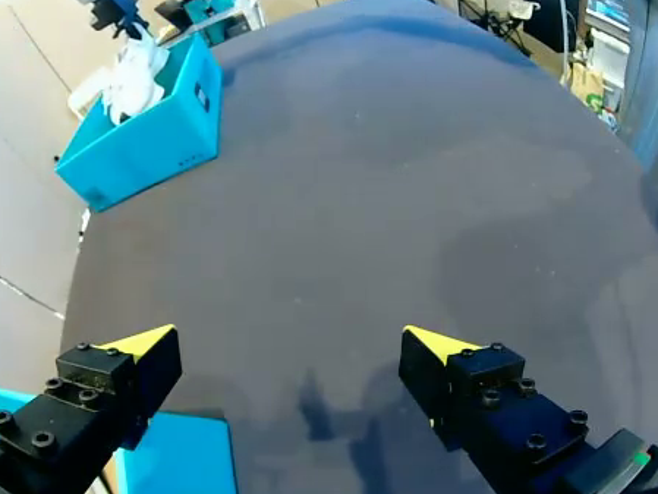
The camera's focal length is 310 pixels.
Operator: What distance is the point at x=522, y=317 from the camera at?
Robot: 10.1 inches
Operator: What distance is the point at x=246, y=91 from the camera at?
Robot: 23.1 inches
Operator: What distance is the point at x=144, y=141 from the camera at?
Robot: 16.3 inches
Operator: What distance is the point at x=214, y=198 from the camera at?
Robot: 17.1 inches
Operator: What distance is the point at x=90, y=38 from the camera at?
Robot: 56.3 inches
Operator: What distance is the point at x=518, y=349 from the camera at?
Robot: 9.5 inches
